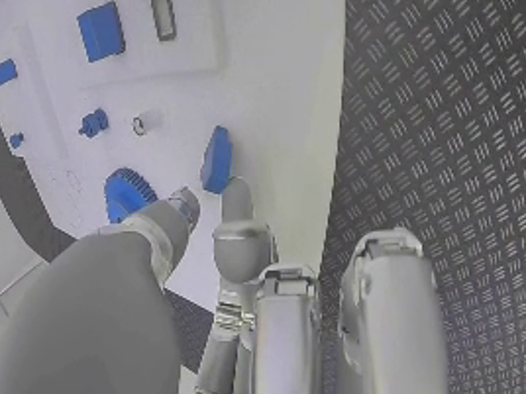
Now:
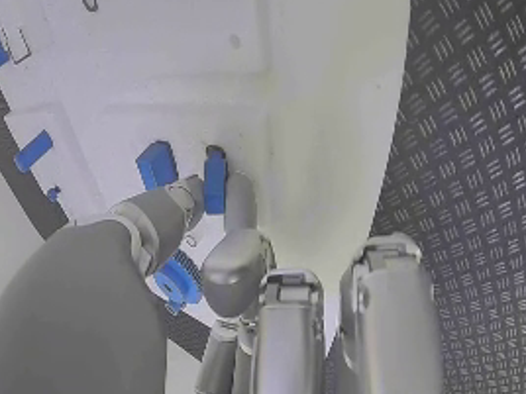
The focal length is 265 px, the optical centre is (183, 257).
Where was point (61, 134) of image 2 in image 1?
[24, 56]
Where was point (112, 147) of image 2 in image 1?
[68, 51]
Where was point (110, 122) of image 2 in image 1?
[66, 17]
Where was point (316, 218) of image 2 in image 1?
[276, 41]
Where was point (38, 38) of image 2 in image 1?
out of view
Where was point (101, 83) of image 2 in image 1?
out of view
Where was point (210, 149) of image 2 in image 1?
out of view
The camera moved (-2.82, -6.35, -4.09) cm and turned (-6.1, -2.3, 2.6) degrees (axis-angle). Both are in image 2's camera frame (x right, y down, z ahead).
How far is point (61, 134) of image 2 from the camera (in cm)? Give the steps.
In image 1: (24, 56)
Lens distortion: too large to triangulate
Depth ≈ 21.0 cm
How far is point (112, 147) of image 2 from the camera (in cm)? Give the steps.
In image 1: (68, 51)
Lens distortion: too large to triangulate
Depth ≈ 18.7 cm
